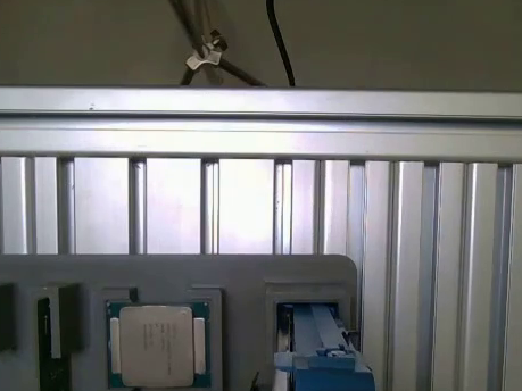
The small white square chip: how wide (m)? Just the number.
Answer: 0.037
